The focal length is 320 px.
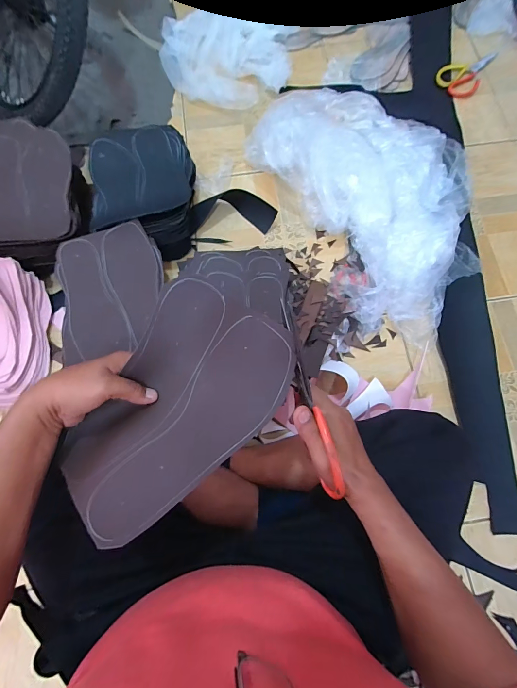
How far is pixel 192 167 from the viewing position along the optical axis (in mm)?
686

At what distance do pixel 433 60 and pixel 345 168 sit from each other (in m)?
0.558

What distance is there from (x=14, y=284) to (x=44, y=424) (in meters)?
0.422

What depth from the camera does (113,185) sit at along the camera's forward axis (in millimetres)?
655

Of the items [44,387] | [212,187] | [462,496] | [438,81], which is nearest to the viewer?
[44,387]

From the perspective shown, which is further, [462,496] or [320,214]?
[320,214]

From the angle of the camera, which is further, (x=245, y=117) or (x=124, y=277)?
(x=245, y=117)

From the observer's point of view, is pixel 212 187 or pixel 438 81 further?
pixel 438 81

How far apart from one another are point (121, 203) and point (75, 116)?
0.348 m

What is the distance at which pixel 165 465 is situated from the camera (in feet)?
1.025

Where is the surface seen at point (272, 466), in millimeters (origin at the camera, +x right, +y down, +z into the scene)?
(23, 195, 504)

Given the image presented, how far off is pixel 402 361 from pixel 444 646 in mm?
433

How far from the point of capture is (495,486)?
1.841ft

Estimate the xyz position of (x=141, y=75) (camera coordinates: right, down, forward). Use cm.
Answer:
(-30.5, -69.8, 82.4)

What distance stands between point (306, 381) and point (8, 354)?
569 millimetres

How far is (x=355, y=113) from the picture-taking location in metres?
0.779

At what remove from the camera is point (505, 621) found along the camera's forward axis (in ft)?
1.665

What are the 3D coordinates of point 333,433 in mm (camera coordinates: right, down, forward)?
(79, 94, 335)

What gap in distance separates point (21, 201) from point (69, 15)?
1.151ft

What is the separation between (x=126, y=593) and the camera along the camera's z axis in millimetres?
390

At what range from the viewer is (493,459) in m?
0.571

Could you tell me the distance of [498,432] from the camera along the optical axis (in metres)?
0.582

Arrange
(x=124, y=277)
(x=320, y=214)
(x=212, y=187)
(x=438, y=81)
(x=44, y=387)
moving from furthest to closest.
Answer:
(x=438, y=81) > (x=212, y=187) > (x=320, y=214) > (x=124, y=277) > (x=44, y=387)
